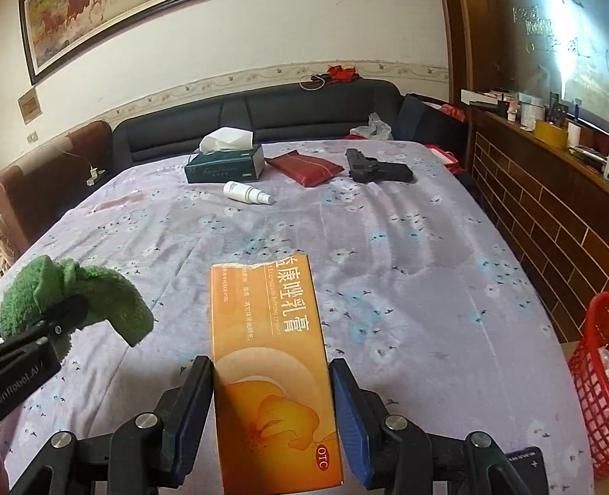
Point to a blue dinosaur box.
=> I can't spot any blue dinosaur box.
Could you estimate how far the orange box is from the camera?
=> Approximately 4.2 inches
